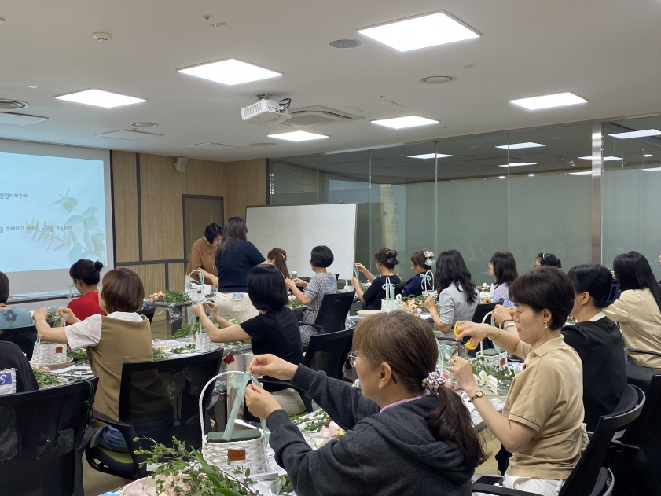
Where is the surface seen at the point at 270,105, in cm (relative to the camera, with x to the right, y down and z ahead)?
(-56, -132, 566)

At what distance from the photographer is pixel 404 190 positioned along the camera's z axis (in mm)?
9305

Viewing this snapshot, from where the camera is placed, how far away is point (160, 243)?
1023 cm

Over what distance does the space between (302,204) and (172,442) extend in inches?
310

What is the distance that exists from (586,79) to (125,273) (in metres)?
4.44

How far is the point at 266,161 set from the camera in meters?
10.8

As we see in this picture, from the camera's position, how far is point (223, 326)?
3.89 metres

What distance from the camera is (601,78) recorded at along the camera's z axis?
5411mm

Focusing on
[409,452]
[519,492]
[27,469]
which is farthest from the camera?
[27,469]

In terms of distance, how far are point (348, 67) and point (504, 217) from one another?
13.9 ft

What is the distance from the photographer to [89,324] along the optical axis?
287cm

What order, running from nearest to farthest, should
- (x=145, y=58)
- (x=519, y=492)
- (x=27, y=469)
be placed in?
(x=519, y=492)
(x=27, y=469)
(x=145, y=58)

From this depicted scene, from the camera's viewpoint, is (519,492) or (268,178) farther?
(268,178)

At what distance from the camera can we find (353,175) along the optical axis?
9.89 meters

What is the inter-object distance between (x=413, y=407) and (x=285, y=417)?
366 mm

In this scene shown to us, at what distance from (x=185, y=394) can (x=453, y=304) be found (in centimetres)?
253

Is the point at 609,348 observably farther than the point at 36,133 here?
No

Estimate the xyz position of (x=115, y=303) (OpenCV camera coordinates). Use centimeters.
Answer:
(-108, 28, 303)

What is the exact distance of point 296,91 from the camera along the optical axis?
5.72m

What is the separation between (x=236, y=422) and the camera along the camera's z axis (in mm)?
1831

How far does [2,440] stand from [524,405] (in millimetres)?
1768

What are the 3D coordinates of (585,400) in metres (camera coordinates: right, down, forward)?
(1.02, 0.61, 2.40)

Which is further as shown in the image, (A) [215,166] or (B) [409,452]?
(A) [215,166]
